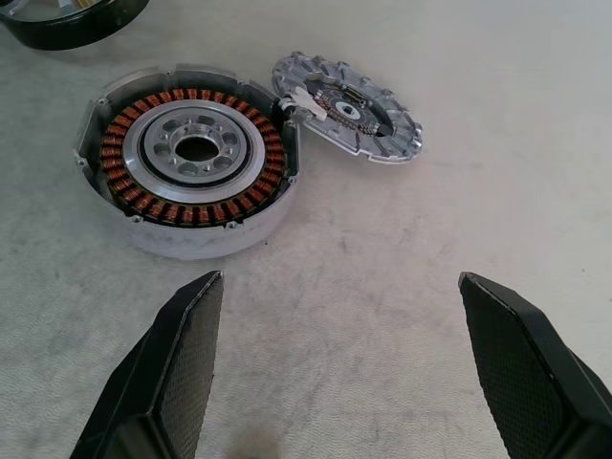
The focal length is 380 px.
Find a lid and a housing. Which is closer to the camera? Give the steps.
Lid: at (348, 107), depth ≈ 21.0 cm
Housing: at (192, 157), depth ≈ 16.5 cm
Comparison: 16.5 < 21.0
Closer to the camera: housing
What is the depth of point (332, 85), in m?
0.22
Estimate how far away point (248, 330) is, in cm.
15.0
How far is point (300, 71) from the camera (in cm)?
20.9
